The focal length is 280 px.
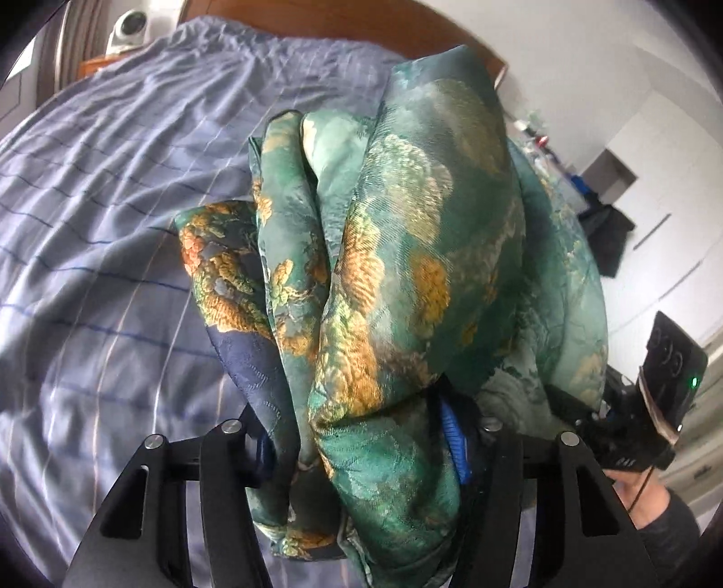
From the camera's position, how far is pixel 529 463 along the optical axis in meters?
0.06

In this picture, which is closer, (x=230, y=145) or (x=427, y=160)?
(x=427, y=160)

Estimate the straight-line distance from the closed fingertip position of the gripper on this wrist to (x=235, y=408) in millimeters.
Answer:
103

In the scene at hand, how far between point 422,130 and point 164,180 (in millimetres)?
301

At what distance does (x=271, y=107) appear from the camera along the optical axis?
0.47 metres

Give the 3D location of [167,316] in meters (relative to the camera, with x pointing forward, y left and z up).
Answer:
(0.174, 0.144, -0.012)

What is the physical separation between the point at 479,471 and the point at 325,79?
1.12 metres

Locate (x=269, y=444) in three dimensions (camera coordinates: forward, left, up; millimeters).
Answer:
(79, 29, -47)

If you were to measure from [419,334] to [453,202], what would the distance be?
40 mm

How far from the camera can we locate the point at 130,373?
5.47 inches

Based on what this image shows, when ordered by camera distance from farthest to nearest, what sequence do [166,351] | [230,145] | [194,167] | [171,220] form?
[230,145] → [194,167] → [171,220] → [166,351]

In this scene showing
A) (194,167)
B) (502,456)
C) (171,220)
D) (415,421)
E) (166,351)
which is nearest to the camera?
(502,456)

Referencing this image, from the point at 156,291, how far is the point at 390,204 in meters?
0.19

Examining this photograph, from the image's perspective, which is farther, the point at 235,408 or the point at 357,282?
the point at 235,408

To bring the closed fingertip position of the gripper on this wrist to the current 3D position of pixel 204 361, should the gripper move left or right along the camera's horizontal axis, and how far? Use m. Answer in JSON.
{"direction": "left", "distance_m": 0.111}

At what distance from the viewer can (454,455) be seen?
0.252 feet

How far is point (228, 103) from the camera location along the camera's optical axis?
0.39m

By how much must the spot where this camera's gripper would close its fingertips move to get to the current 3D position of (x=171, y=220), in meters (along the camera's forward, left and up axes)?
(0.068, 0.166, 0.105)

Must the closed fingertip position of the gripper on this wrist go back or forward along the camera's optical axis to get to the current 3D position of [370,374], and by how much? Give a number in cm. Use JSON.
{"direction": "back", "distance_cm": 5.6}

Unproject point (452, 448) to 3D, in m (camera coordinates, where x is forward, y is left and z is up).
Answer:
(0.079, -0.030, -0.048)

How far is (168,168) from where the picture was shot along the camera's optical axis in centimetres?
25.2

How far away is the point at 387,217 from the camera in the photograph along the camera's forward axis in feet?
0.26

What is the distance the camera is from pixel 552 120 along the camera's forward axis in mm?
1381

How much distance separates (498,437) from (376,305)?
55 mm

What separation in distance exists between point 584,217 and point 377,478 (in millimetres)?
2076

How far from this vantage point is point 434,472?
7.5 centimetres

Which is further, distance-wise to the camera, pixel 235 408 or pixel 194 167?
pixel 194 167
